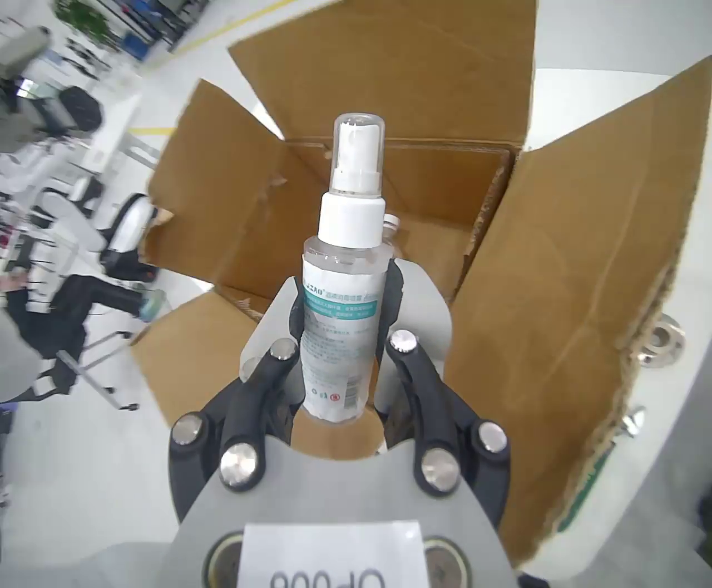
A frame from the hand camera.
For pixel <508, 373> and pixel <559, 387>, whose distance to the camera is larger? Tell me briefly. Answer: pixel <508, 373>
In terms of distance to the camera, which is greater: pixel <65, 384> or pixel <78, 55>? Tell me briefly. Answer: Pixel <78, 55>.
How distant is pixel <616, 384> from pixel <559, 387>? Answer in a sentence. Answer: That's roughly 0.02 m.
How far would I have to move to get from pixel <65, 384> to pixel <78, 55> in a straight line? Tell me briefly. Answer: Roughly 5.54 m.
